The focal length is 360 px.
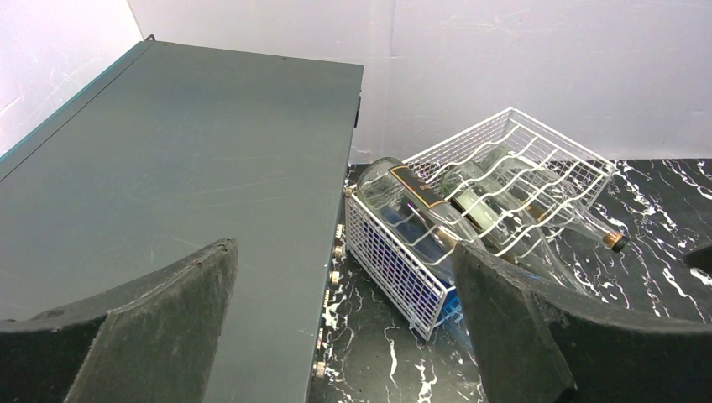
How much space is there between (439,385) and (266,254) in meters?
0.351

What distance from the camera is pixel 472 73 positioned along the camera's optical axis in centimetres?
64.7

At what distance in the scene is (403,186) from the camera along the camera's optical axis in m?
0.467

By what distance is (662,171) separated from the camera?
0.754 m

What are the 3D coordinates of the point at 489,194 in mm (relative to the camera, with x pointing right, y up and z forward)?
(215, 17, 559)

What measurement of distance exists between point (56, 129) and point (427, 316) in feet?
1.492

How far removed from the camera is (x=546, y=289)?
0.094 metres

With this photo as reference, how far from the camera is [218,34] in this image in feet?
1.940

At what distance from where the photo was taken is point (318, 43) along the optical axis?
1.982 feet

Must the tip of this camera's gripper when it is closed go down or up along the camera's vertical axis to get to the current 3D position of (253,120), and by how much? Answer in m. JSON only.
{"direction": "up", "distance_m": 0.102}

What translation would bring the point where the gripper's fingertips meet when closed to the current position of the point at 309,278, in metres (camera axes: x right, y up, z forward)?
(-0.025, -0.032, 0.097)

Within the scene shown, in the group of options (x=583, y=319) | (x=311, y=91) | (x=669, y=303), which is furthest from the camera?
(x=669, y=303)

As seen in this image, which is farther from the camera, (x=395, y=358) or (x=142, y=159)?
(x=395, y=358)

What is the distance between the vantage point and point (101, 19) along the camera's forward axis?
49.4cm

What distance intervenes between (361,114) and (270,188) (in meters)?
0.440

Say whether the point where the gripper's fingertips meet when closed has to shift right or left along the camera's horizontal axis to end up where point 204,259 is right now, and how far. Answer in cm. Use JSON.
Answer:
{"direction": "left", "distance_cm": 4.5}

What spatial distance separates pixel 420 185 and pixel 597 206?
44.6 centimetres

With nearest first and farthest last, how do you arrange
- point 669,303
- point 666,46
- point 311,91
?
point 311,91 < point 669,303 < point 666,46

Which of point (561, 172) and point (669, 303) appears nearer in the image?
point (669, 303)

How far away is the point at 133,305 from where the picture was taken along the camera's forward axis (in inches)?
3.18

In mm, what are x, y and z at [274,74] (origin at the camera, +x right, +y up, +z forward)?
(-88, 153, 423)

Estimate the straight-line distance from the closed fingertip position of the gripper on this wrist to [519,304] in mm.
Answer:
73

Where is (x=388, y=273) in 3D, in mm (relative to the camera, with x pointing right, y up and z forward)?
(56, -98, 524)

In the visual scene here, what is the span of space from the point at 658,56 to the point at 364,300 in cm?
66.9

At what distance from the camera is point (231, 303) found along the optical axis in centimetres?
22.9

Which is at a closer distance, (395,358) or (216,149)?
(216,149)

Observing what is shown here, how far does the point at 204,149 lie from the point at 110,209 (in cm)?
9.1
